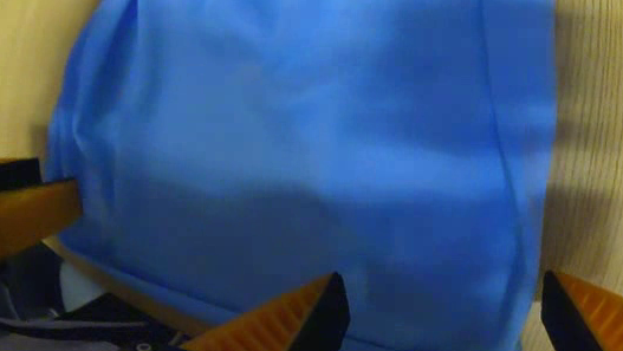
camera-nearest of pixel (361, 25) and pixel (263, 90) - Pixel (361, 25)
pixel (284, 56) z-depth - 0.16 m
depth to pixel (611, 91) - 0.11 m
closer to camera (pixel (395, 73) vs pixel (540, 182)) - Pixel (540, 182)
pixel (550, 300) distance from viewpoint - 0.12 m
